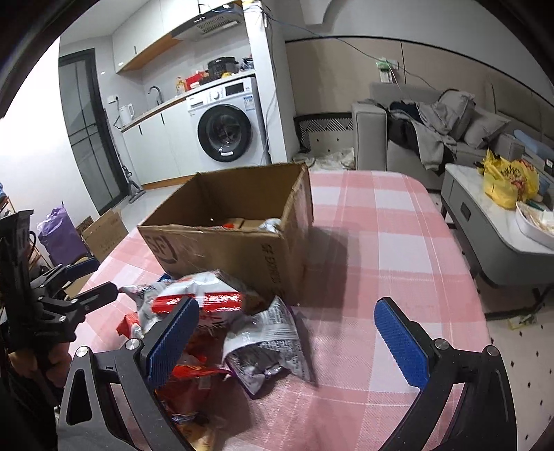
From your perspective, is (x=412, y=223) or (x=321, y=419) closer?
(x=321, y=419)

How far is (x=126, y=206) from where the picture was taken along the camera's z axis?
2.407 metres

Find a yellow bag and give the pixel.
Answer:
(506, 180)

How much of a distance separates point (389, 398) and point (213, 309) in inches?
8.12

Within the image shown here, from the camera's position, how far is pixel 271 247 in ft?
0.697

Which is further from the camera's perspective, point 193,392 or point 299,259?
point 299,259

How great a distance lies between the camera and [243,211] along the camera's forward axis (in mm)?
420

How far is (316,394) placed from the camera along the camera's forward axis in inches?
7.03

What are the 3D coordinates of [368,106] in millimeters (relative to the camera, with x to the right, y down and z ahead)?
(690, -1112, 1433)

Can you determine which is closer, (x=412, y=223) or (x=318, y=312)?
(x=318, y=312)

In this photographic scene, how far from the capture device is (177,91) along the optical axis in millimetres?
2093

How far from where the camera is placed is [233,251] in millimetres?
229

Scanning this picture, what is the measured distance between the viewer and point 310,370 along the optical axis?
20.2 cm

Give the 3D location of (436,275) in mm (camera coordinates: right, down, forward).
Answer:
(232, 56, 265)

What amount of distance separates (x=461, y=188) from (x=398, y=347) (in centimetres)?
101.9

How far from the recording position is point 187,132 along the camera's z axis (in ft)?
6.489

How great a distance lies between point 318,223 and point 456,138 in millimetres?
1767

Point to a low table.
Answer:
(485,215)

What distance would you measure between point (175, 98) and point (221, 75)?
570mm
